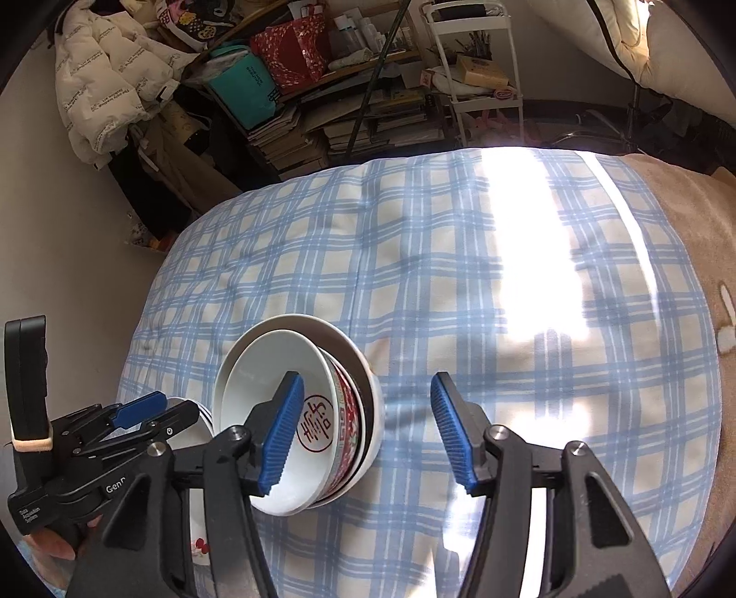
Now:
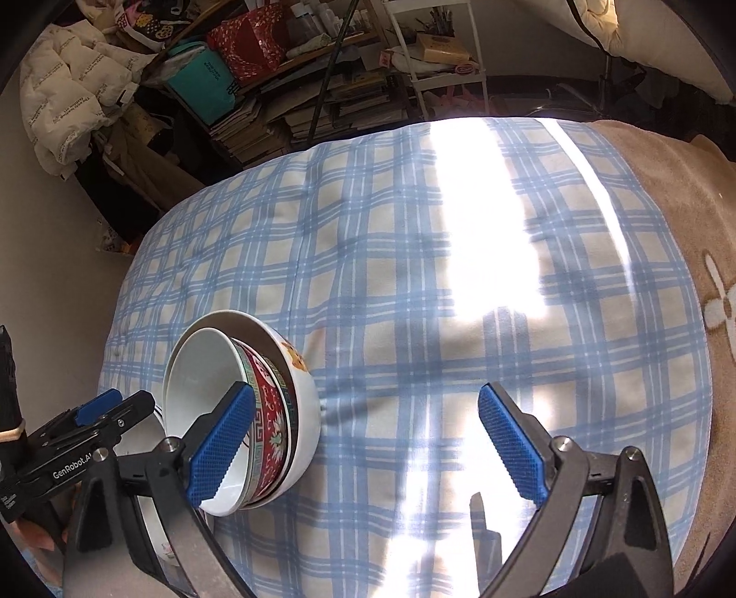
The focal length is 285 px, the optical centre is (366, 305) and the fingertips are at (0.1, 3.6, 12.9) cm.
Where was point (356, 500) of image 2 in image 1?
[406, 501]
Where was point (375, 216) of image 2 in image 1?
[436, 237]
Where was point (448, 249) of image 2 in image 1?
[501, 272]
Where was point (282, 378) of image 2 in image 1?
[356, 381]
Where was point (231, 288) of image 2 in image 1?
[287, 293]
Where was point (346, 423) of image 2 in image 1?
[404, 428]
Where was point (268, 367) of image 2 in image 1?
[344, 370]
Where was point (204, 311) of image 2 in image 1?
[257, 314]
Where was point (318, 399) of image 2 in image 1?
[384, 404]
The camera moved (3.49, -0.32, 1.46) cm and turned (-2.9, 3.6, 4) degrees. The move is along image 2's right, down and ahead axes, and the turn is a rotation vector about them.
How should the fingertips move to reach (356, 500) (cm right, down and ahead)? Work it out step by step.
Same point in image 1: (406, 501)
Lens distortion: too large to triangulate
Estimated depth ≈ 15.9 cm
Right of the camera ≈ -0.7 cm
Down from the camera ≈ 13.2 cm
Offset = (right, down, depth) − fingertips = (-0.7, 13.2, 15.9) − (0.1, 3.6, 12.9) = (-0.8, 9.6, 3.0) cm
Would the fingertips close on that exact spot? no
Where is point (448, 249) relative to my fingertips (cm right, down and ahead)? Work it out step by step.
Same point in image 1: (501, 272)
Lens distortion: too large to triangulate
Estimated depth ≈ 20.2 cm
Right of the camera ≈ 6.0 cm
Down from the camera ≈ -4.2 cm
Offset = (right, down, depth) − fingertips = (6.0, -4.2, 20.2) − (0.1, 3.6, 12.9) = (5.9, -7.8, 7.3) cm
Would the fingertips close on that exact spot? no
